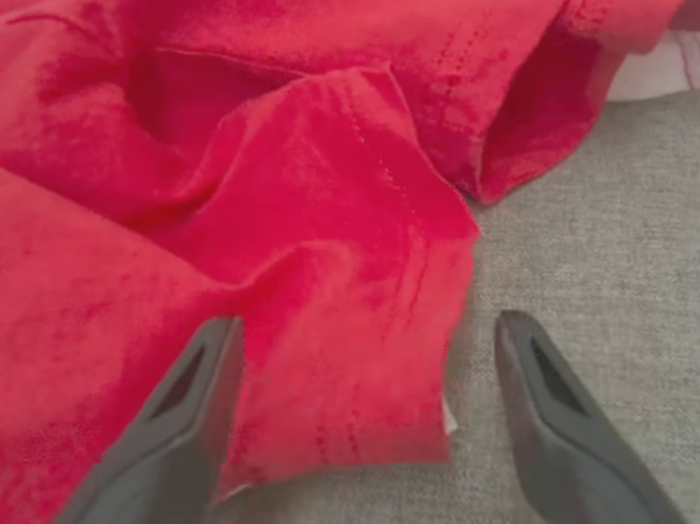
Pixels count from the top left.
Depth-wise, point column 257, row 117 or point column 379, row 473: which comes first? point column 379, row 473
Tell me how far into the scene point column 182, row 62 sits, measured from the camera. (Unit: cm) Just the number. 16.6
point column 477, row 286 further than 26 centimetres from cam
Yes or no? No.
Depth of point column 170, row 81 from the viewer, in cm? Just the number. 17.0
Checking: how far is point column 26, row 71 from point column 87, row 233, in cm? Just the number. 4.7
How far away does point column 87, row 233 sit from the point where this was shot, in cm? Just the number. 14.2
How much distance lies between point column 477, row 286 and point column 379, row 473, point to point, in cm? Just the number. 5.1
